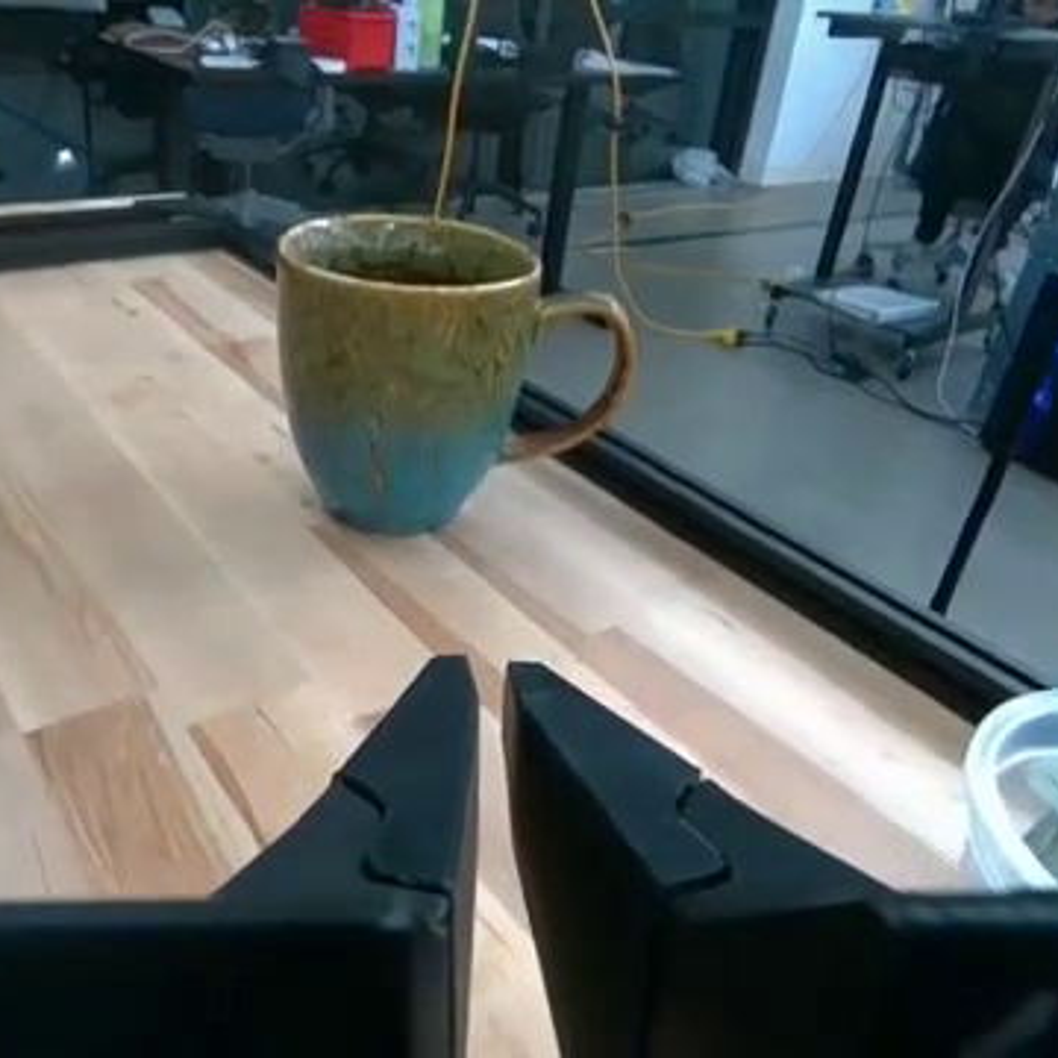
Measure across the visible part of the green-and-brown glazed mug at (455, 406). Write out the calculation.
Actual size ≈ 12.7 cm
Endpoints: (455, 221), (455, 515)
Size in pixels = 515 - 221 = 294 px
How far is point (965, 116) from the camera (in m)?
3.06
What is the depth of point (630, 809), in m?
0.07
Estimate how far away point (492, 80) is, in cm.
300.6
